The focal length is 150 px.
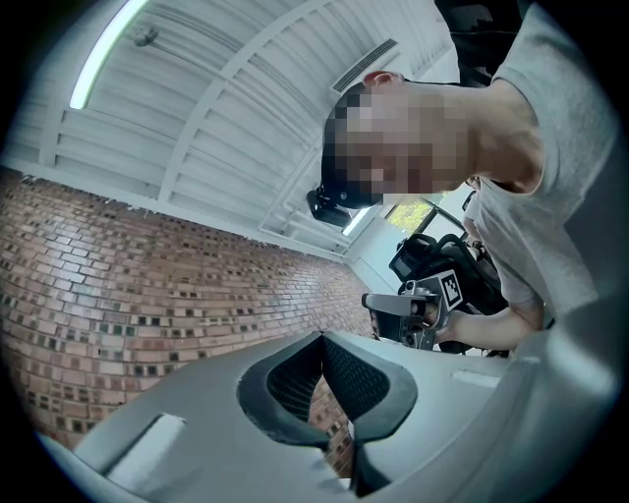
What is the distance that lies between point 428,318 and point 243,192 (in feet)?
5.626

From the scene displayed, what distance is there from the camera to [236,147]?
1126mm

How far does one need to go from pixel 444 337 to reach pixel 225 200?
1.798 m

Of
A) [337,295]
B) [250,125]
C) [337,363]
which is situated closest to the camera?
[337,363]

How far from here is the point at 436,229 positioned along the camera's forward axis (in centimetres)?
199.8

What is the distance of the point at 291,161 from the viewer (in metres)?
1.453

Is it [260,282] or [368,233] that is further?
[368,233]

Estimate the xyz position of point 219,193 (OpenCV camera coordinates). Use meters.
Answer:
(-0.973, -0.617, 1.289)

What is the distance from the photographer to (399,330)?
21.3 cm

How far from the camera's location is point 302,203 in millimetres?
1801

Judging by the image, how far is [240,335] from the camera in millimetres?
729

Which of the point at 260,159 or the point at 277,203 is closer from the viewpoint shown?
the point at 260,159

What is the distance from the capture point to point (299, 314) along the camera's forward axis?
114.3cm

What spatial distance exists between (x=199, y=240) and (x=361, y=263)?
8.090 ft

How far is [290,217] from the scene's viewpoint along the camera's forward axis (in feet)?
5.965

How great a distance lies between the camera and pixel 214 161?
1102 mm

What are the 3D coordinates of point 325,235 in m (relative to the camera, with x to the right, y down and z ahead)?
(0.153, -0.291, 2.294)

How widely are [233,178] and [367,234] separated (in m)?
2.368

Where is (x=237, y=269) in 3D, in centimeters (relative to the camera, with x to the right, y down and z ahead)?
(-61.4, 12.4, 108.0)

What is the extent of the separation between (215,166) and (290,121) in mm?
851

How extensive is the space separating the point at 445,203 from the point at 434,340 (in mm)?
2735

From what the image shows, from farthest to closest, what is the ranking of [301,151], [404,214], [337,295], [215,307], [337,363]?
1. [404,214]
2. [337,295]
3. [301,151]
4. [215,307]
5. [337,363]

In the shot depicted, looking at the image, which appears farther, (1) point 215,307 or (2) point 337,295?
(2) point 337,295
